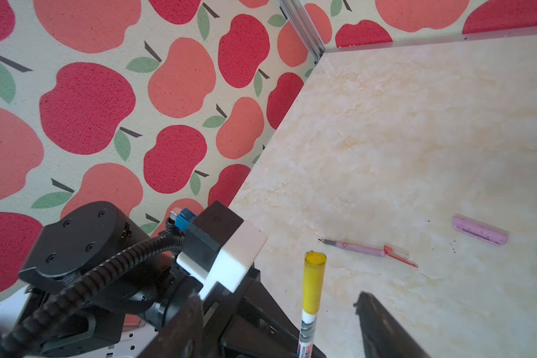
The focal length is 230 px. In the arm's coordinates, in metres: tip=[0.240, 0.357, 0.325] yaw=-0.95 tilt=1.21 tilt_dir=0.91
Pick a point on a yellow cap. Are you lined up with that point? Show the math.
Yellow cap: pixel (314, 285)
Going straight down, the gripper lands at: (424, 340)
Gap right in the picture ~ -0.002 m
Gap up in the picture ~ 0.014 m
Picture right, in the arm's axes = (cos(yaw), sin(yaw)) = (cos(-0.95), sin(-0.95)) = (0.582, -0.813)
Picture up, in the arm's axes = (-sin(yaw), cos(yaw)) = (0.813, 0.582)
Move = gap right * picture right + gap up * picture up = -0.002 * (0.582, -0.813) + 0.014 * (0.813, 0.582) = (0.010, 0.010) m
New position = tip + move = (0.240, 0.357) + (0.010, 0.010) = (0.250, 0.367) m
Distance to move = sqrt(0.010**2 + 0.010**2) = 0.014 m
Lined up (within 0.02 m)? 0.014 < 0.02, so yes
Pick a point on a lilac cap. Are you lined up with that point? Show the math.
Lilac cap: pixel (479, 229)
Going straight down, the gripper lands at: (424, 340)
Gap right in the picture ~ 0.107 m
Gap up in the picture ~ 0.109 m
Picture right, in the arm's axes = (cos(yaw), sin(yaw)) = (cos(-0.95), sin(-0.95)) = (0.582, -0.813)
Picture up, in the arm's axes = (-sin(yaw), cos(yaw)) = (0.813, 0.582)
Move = gap right * picture right + gap up * picture up = 0.107 * (0.582, -0.813) + 0.109 * (0.813, 0.582) = (0.151, -0.024) m
New position = tip + move = (0.240, 0.357) + (0.151, -0.024) = (0.391, 0.333) m
Distance to move = sqrt(0.151**2 + (-0.024)**2) = 0.153 m
Lined up (within 0.02 m)? 0.153 >= 0.02, so no
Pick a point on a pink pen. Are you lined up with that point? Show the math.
Pink pen: pixel (360, 247)
Going straight down, the gripper lands at: (424, 340)
Gap right in the picture ~ -0.054 m
Gap up in the picture ~ 0.126 m
Picture right, in the arm's axes = (cos(yaw), sin(yaw)) = (cos(-0.95), sin(-0.95)) = (0.582, -0.813)
Picture up, in the arm's axes = (-sin(yaw), cos(yaw)) = (0.813, 0.582)
Move = gap right * picture right + gap up * picture up = -0.054 * (0.582, -0.813) + 0.126 * (0.813, 0.582) = (0.071, 0.117) m
New position = tip + move = (0.240, 0.357) + (0.071, 0.117) = (0.311, 0.474) m
Distance to move = sqrt(0.071**2 + 0.117**2) = 0.137 m
Lined up (within 0.02 m)? 0.137 >= 0.02, so no
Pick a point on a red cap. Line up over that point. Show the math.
Red cap: pixel (401, 256)
Going straight down, the gripper lands at: (424, 340)
Gap right in the picture ~ 0.004 m
Gap up in the picture ~ 0.102 m
Picture right, in the arm's axes = (cos(yaw), sin(yaw)) = (cos(-0.95), sin(-0.95)) = (0.582, -0.813)
Picture up, in the arm's axes = (-sin(yaw), cos(yaw)) = (0.813, 0.582)
Move = gap right * picture right + gap up * picture up = 0.004 * (0.582, -0.813) + 0.102 * (0.813, 0.582) = (0.085, 0.056) m
New position = tip + move = (0.240, 0.357) + (0.085, 0.056) = (0.325, 0.413) m
Distance to move = sqrt(0.085**2 + 0.056**2) = 0.102 m
Lined up before moving (within 0.02 m)? 0.102 >= 0.02, so no
